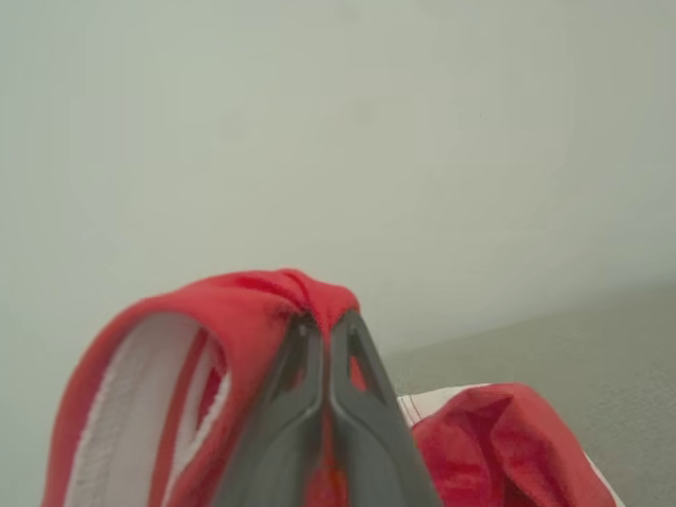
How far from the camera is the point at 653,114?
66.4 cm

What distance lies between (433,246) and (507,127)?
0.535ft

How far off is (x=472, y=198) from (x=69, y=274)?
1.525 feet

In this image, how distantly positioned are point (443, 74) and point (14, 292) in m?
0.513

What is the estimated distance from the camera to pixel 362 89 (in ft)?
1.857

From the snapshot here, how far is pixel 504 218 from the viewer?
65.5cm

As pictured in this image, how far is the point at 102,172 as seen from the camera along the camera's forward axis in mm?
525

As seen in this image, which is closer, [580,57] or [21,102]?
[21,102]

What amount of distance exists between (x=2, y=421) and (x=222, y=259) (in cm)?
31.3

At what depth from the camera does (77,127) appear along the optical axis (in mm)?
509

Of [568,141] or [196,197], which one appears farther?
[568,141]

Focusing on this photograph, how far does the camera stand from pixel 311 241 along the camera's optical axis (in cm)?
60.1

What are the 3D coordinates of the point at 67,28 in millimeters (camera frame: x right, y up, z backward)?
(-243, 201, -484)

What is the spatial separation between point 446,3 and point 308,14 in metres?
0.147

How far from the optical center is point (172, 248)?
0.562 meters

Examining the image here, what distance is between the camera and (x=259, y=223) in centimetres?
58.0

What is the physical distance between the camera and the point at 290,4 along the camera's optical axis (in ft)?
1.723

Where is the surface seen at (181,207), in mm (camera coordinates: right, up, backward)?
(-166, 47, -554)

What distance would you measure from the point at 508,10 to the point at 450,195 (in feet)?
0.667

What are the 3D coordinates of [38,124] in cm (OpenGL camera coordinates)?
(-28.3, 12.1, -49.9)
